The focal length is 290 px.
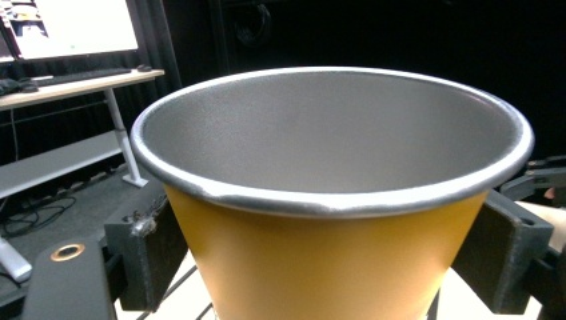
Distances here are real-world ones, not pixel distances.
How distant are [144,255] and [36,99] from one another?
151.9 centimetres

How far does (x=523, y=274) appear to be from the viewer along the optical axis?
0.221ft

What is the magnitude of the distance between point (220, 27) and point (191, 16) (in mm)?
154

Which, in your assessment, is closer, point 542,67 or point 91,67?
point 542,67

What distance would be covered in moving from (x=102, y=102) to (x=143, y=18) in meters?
0.702

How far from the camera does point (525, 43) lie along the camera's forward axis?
2.926 ft

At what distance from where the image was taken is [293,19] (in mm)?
1337

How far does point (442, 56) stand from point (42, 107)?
6.762 ft

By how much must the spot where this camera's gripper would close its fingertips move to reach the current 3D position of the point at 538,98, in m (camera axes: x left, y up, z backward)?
(-0.808, 0.207, -0.807)

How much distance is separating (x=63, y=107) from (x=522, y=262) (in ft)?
7.202

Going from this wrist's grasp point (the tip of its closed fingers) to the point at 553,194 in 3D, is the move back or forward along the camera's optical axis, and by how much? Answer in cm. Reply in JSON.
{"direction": "forward", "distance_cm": 22.3}

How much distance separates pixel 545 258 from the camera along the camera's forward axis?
0.220ft

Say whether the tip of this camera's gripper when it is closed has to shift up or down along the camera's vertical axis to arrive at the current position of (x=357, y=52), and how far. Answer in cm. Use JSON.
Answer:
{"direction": "up", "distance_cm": 45.9}

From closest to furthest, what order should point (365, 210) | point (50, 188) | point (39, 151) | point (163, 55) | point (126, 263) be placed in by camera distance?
point (365, 210) < point (126, 263) < point (39, 151) < point (50, 188) < point (163, 55)

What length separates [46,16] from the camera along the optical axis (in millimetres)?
1489

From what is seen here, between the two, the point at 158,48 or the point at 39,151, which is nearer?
the point at 39,151

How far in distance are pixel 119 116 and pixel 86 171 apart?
662 mm

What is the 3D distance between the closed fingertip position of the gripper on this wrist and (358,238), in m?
0.071

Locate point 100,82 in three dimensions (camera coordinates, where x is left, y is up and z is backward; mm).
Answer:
(898, 386, -1416)

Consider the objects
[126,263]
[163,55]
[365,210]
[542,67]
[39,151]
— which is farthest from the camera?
[163,55]

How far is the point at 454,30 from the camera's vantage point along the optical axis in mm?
983

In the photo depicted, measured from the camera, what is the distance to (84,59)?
67.74 inches

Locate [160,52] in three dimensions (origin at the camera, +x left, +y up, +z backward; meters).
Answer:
(0.946, 0.834, -2.232)

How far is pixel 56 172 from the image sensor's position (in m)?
1.662

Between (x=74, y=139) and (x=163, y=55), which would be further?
(x=163, y=55)

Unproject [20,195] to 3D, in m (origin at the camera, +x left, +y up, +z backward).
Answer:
(1.674, -0.224, -1.834)

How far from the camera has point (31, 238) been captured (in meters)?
1.572
